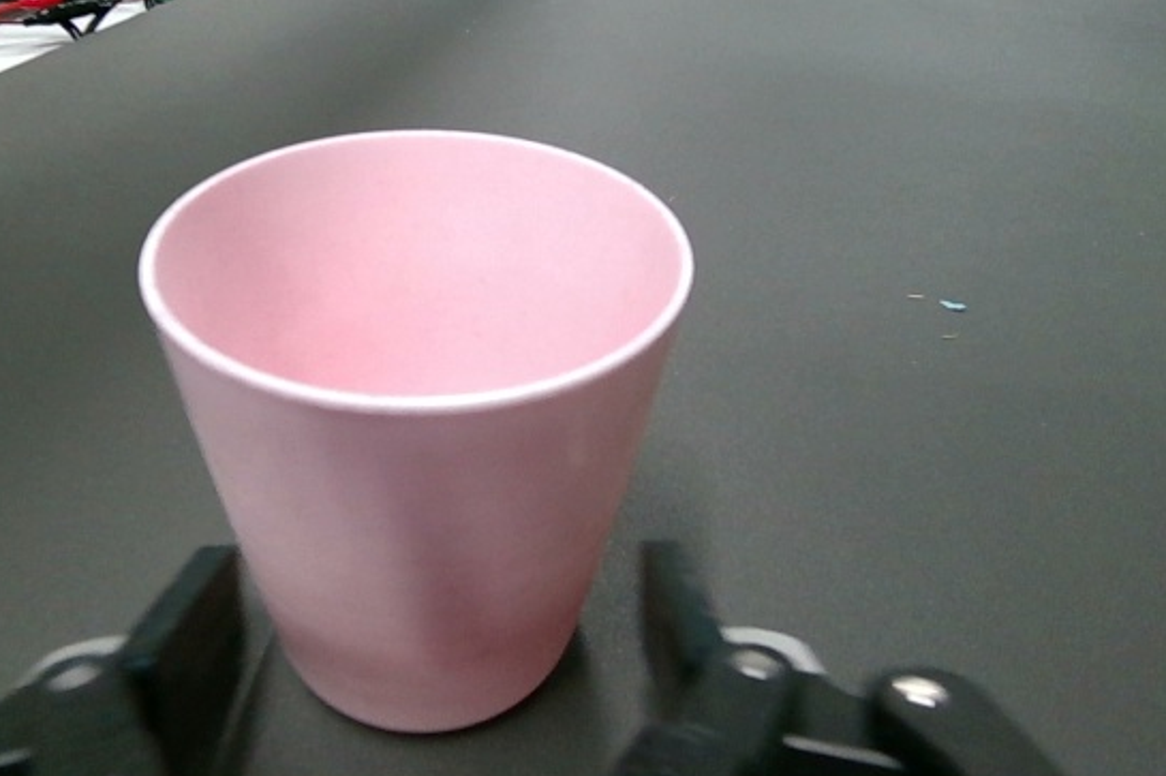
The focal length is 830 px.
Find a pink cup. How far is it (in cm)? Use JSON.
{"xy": [416, 323], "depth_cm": 16.1}
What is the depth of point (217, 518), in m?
0.18
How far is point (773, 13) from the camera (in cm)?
58.7
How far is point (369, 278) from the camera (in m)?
0.15
